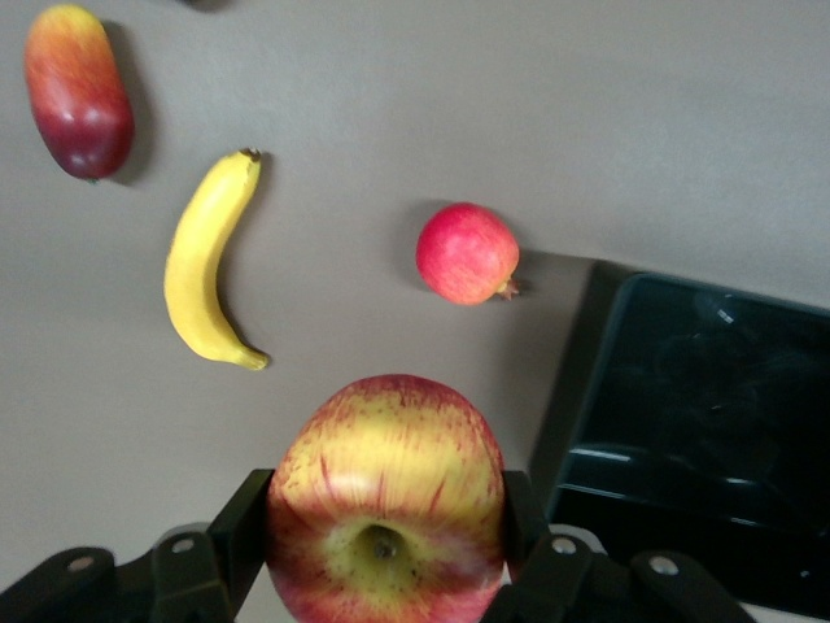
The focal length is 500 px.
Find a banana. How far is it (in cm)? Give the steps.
Location: (212, 214)
Opposite edges: (210, 170), (217, 360)
Size in pixels = sqrt((217 - 210)**2 + (360 - 170)**2) = 190 px
Real size ~ 16.1 cm
Depth = focal length * real size / size in pixels = 500 * 16.1 / 190 = 42.4 cm
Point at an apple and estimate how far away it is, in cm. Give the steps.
Location: (384, 512)
Opposite edges: (267, 498), (503, 498)
Size in pixels = 503 - 267 = 236 px
Real size ~ 6.4 cm
Depth = focal length * real size / size in pixels = 500 * 6.4 / 236 = 13.6 cm
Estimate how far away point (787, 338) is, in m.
0.427
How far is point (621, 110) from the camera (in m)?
0.390
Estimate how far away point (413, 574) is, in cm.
13.1
